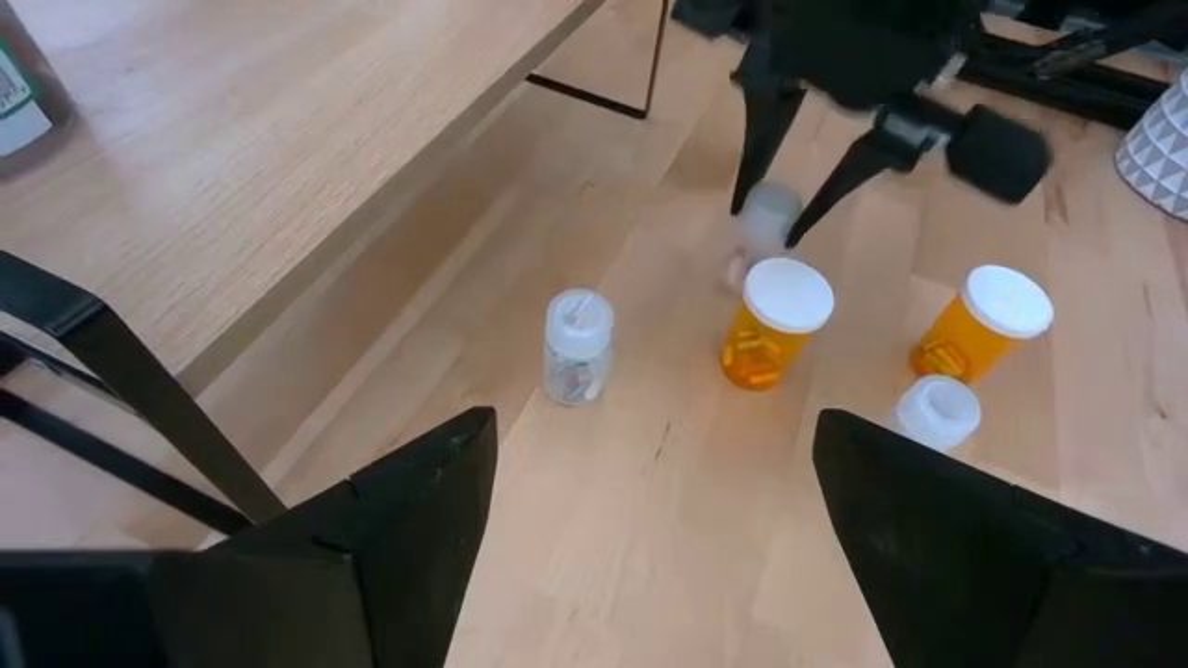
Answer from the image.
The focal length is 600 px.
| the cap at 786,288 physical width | 0.045 m. |
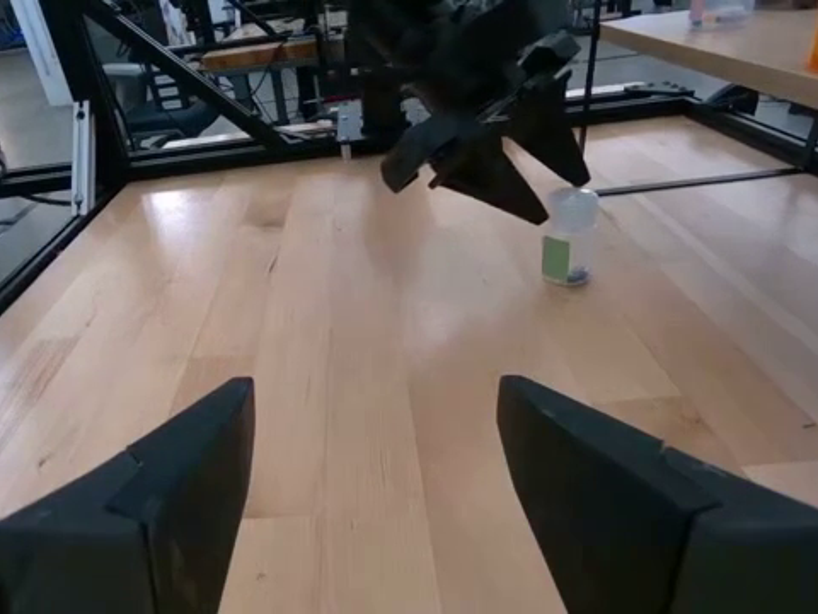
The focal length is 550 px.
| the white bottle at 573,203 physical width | 0.032 m. |
